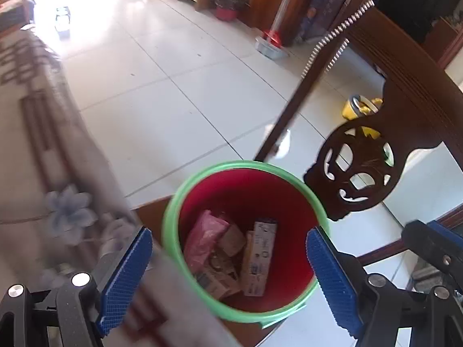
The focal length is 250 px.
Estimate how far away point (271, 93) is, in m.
1.604
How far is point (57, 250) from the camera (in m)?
0.189
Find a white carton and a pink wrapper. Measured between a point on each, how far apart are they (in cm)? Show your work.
White carton: pixel (259, 261), depth ~ 42.4 cm
Pink wrapper: pixel (202, 241), depth ~ 41.7 cm
Gap in the image plane ~ 11.0 cm
Depth gap = 42.4 - 41.7 = 0.7 cm
Distance = sqrt(gap in the image plane**2 + depth gap**2) = sqrt(11.0**2 + 0.7**2) = 11.0 cm
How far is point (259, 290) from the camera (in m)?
0.418
